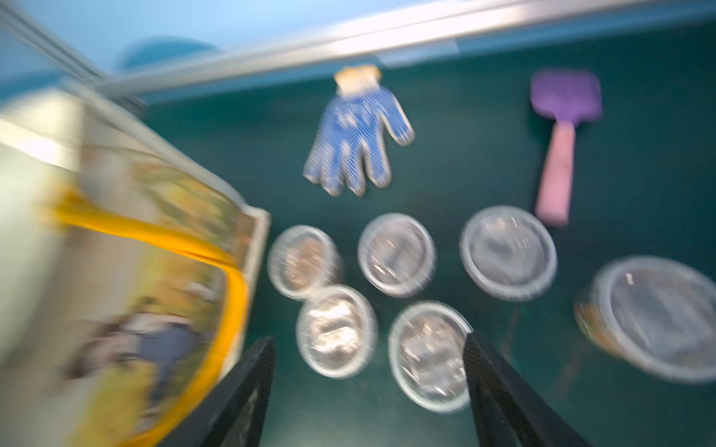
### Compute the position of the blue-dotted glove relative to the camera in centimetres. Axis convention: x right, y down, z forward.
(-1.3, -11.4, 40.2)

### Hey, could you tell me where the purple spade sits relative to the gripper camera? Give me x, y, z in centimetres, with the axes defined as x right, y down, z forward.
(26.1, -13.7, 31.4)

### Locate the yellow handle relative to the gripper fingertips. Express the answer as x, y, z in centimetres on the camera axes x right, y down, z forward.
(-18.3, -5.2, 6.5)

